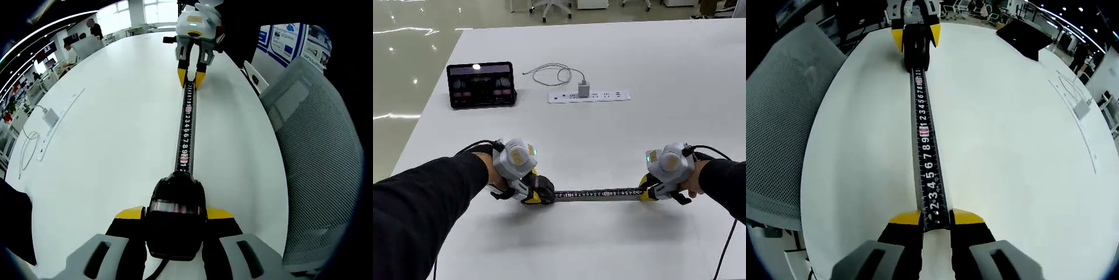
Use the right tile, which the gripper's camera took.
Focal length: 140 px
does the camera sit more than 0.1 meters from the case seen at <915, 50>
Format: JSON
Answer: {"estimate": true}
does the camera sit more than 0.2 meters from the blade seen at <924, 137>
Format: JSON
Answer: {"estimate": false}
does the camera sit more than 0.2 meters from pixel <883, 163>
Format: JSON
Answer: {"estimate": false}
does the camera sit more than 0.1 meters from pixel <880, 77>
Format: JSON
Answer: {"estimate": true}
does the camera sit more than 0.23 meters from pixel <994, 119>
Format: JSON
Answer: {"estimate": false}
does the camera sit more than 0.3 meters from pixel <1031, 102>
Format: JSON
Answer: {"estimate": false}
